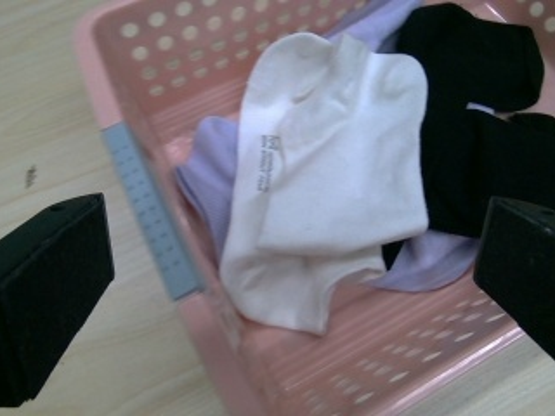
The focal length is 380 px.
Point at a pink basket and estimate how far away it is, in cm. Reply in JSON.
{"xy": [169, 52], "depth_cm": 21.5}
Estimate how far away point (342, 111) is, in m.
0.23
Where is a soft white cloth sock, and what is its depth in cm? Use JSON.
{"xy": [347, 200], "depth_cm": 19.4}
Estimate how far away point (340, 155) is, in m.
0.21
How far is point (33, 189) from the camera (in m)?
0.24
